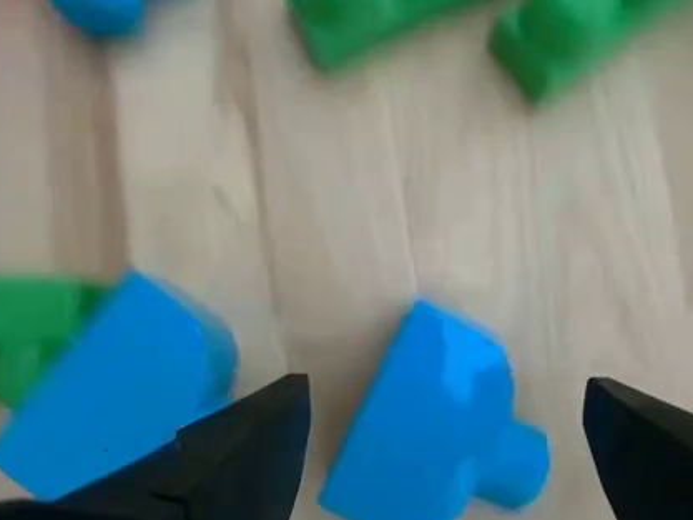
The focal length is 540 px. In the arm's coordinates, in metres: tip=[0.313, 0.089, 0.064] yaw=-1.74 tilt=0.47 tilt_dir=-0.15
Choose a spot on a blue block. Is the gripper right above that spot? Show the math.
Blue block: at (439, 449)
Going straight down, the gripper lands at: (444, 383)
Error right in the picture ≈ -0.002 m
Error up in the picture ≈ -0.018 m
Picture right, in the arm's axes = (cos(yaw), sin(yaw)) = (cos(-1.74), sin(-1.74)) = (-0.168, -0.986)
Picture up, in the arm's axes = (-sin(yaw), cos(yaw)) = (0.986, -0.168)
Move = error right × picture right + error up × picture up = -0.002 × (-0.168, -0.986) + (-0.018) × (0.986, -0.168) = (-0.017, 0.005) m
Goal = tip + move = (0.313, 0.089) + (-0.017, 0.005) = (0.296, 0.094) m
Length of the move = √((-0.017)² + 0.005²) = 0.018 m
Lined up (within 0.02 m)? 0.018 < 0.02, so yes
